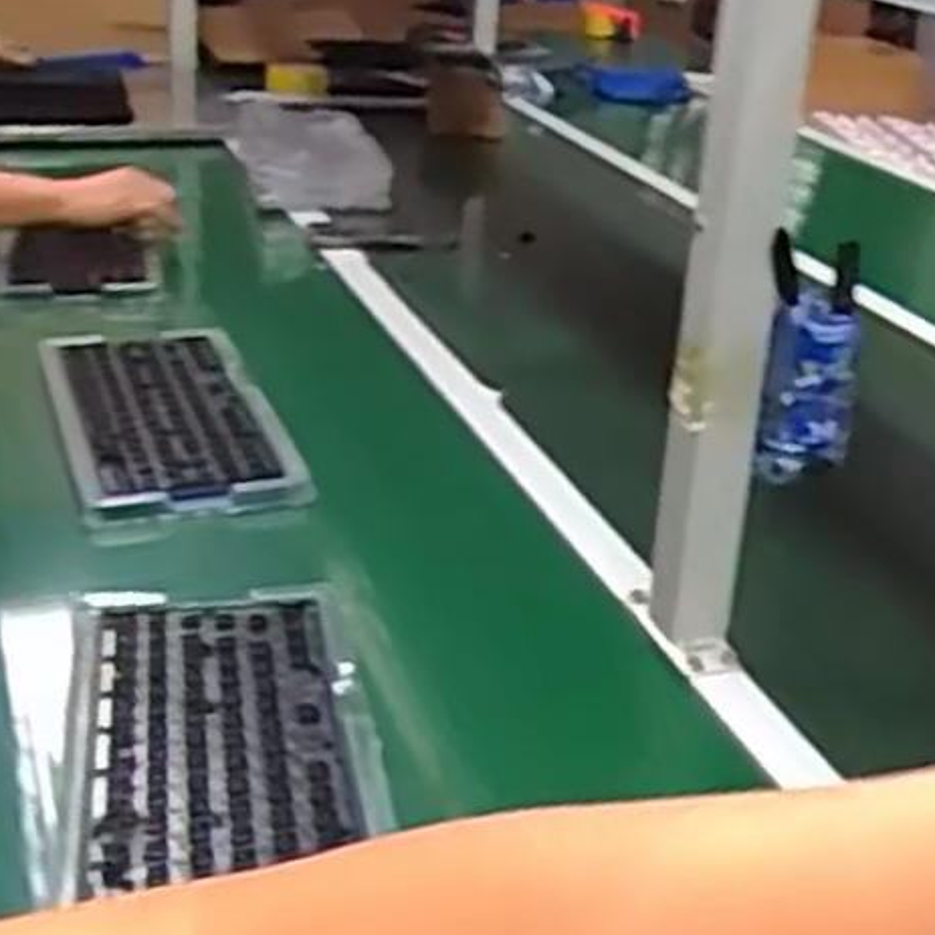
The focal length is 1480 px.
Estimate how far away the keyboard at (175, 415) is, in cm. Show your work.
Edge pixels: (40, 344), (312, 498)
Actual size ≈ 24.8 cm
Apparent size = √((312 - 40)² + (498 - 344)²) = 313 px
Distance = focal length · actual size / apparent size = 1480 · 24.8 / 313 = 117.3 cm
